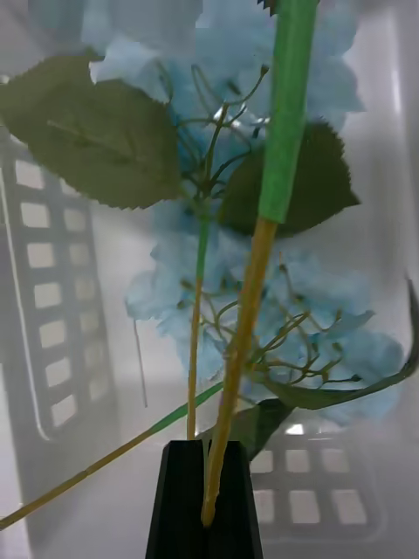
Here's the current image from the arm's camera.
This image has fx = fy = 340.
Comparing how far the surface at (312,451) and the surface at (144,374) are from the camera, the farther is the surface at (144,374).
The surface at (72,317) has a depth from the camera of 0.24 m.
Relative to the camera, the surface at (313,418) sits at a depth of 0.26 m.
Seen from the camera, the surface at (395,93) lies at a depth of 0.23 m.
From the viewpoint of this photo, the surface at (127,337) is 0.28 m away.
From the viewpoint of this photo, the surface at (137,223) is 0.27 m away.
